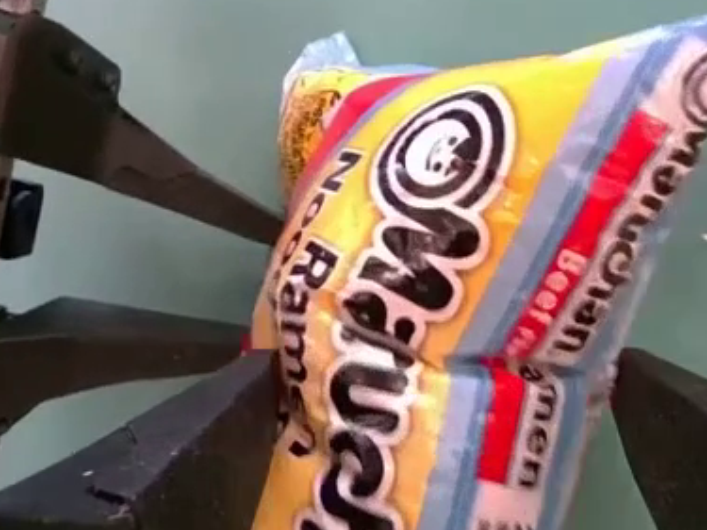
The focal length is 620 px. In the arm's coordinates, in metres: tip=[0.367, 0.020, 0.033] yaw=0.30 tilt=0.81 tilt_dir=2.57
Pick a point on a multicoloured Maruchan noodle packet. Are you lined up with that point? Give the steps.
Multicoloured Maruchan noodle packet: pixel (487, 178)
Where the gripper would land, going straight down: (463, 387)
Error right in the picture ≈ 0.017 m
Error up in the picture ≈ 0.027 m
Picture right, in the arm's axes = (cos(yaw), sin(yaw)) = (cos(0.30), sin(0.30)) = (0.955, 0.296)
Picture up, in the arm's axes = (-sin(yaw), cos(yaw)) = (-0.296, 0.955)
Move = error right · picture right + error up · picture up = 0.017 · (0.955, 0.296) + 0.027 · (-0.296, 0.955) = (0.008, 0.031) m
Target = tip + move = (0.367, 0.020) + (0.008, 0.031) = (0.375, 0.051) m
Distance to move = √(0.008² + 0.031²) = 0.032 m
Lined up (within 0.02 m)? 0.032 ≥ 0.02, so no
